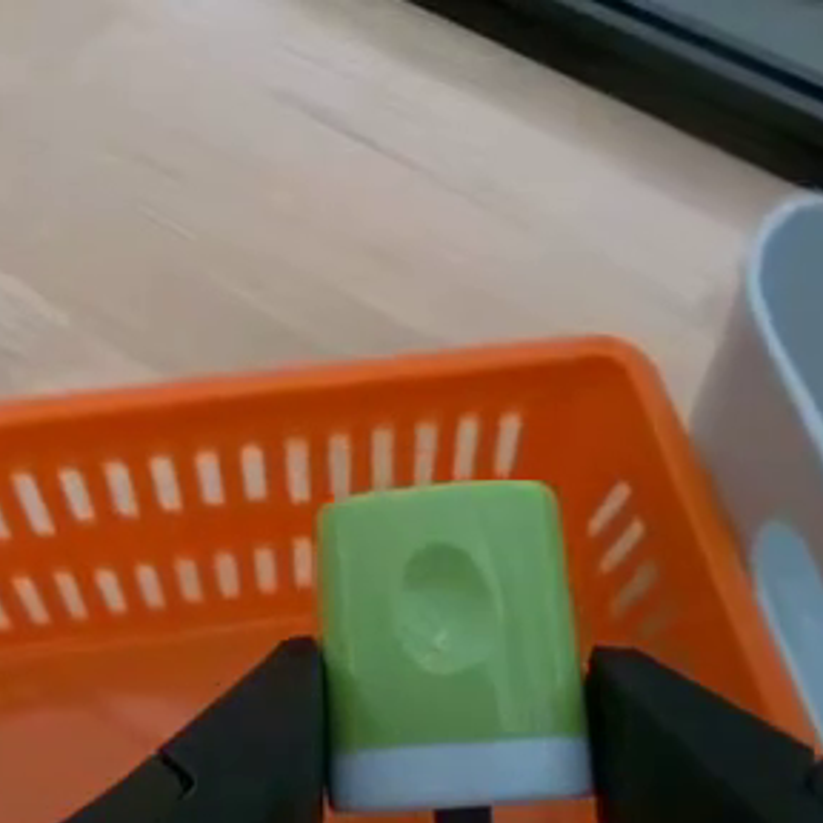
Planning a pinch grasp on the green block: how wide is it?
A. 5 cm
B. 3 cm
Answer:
B.
